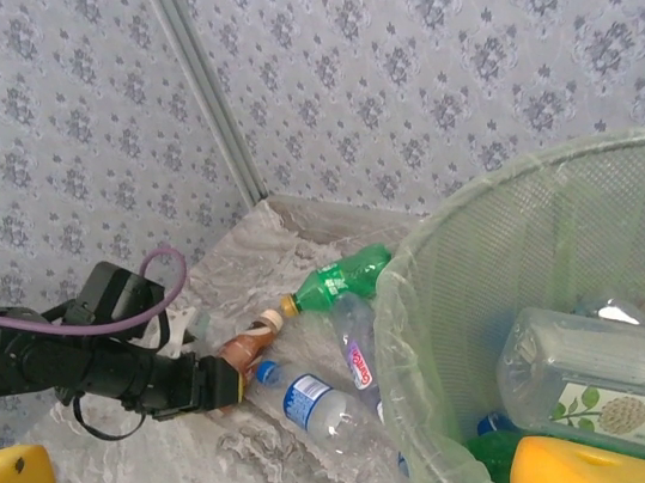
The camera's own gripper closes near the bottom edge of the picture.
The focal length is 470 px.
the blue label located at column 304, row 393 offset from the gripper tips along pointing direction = 13 inches.
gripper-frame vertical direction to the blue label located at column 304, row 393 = Down.
